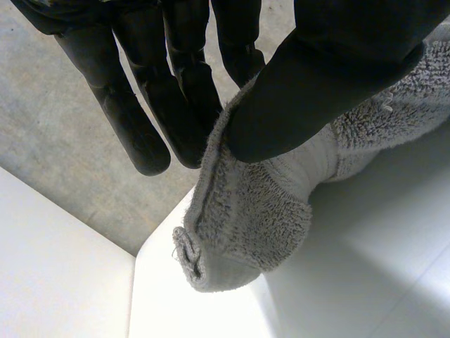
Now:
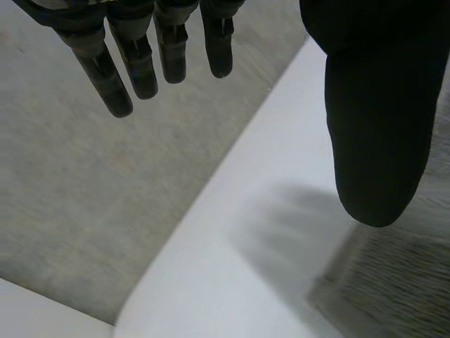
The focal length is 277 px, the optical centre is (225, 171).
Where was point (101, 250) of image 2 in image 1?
[132, 199]
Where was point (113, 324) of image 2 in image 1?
[135, 256]
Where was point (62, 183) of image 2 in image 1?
[109, 144]
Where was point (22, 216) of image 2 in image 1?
[79, 165]
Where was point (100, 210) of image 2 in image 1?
[134, 168]
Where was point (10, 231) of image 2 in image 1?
[69, 175]
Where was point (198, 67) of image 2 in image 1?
[222, 65]
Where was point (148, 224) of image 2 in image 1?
[169, 184]
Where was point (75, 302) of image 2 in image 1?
[108, 235]
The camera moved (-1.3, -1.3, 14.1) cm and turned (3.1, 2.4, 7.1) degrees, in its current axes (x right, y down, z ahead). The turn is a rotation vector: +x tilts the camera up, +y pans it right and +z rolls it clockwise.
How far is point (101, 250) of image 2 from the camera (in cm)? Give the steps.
Same point in image 1: (132, 199)
Lens distortion: small
Without the rotation = (132, 199) rotated by (-3.1, -2.4, -7.1) degrees = (123, 227)
Shift in y = 227 - 250 = -23 px
Pixels from centre = 227 - 171 = 56 px
Depth = (focal length * move down - pixels from centre * move ahead) / shift = (277 * (-1.3) - 56 * 14.1) / (-23) = (-360.1 - 789.6) / (-23) = -1149.7 / (-23) = 50.0 cm
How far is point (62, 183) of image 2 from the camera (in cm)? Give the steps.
Same point in image 1: (109, 144)
Lens distortion: small
Without the rotation = (109, 144) rotated by (-3.1, -2.4, -7.1) degrees = (94, 174)
Shift in x = 94 - 62 = 32 px
Pixels from centre = 94 - 225 = -131 px
Depth = (focal length * move right - pixels from centre * move ahead) / shift = (277 * (-1.3) - (-131) * 14.1) / 32 = (-360.1 - (-1847.1)) / 32 = 1487 / 32 = 46.5 cm
